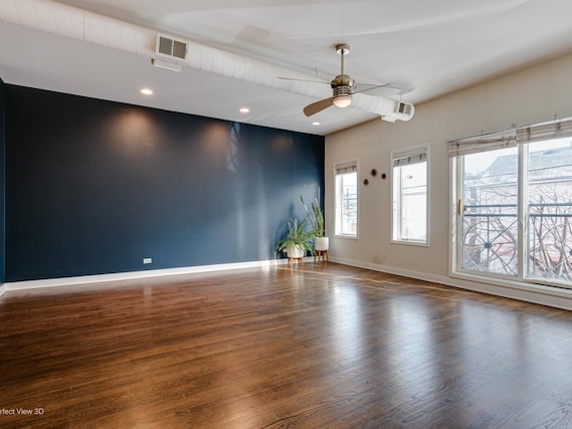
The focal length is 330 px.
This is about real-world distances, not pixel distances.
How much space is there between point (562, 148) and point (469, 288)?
2.22m

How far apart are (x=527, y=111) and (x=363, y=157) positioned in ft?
10.1

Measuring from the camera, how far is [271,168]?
7289mm

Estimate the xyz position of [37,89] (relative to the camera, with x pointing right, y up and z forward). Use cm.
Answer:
(-375, 189, 517)

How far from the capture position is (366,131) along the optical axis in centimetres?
677

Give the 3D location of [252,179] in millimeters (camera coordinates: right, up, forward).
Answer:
(-695, 746, 7057)

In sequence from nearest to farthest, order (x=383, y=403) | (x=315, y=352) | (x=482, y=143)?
(x=383, y=403) < (x=315, y=352) < (x=482, y=143)

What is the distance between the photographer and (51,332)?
10.8 feet

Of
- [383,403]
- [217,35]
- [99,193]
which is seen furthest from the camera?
[99,193]

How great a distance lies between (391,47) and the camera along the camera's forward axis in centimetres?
374

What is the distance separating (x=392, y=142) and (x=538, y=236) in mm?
2866

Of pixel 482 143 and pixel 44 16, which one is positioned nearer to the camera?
pixel 44 16

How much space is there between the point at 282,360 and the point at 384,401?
34.0 inches

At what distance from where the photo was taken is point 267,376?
2344mm

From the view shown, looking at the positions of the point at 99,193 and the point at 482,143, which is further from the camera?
the point at 99,193

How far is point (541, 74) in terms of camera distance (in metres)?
4.05

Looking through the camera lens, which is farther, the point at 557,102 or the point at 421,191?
the point at 421,191

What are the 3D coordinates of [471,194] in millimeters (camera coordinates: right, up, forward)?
(2858, 309, 4999)

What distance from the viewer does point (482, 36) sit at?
11.4ft

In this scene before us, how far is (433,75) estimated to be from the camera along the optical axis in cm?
449

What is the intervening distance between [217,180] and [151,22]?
3.52 m

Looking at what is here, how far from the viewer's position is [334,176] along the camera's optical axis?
7.74m

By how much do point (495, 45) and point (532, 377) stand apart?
11.1ft
